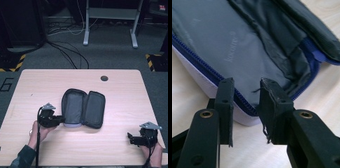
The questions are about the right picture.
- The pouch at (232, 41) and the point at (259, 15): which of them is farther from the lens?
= point at (259, 15)
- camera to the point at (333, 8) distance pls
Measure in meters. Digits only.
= 0.326
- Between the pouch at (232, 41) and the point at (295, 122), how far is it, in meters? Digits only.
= 0.137
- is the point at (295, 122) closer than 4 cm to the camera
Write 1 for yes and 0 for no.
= 0
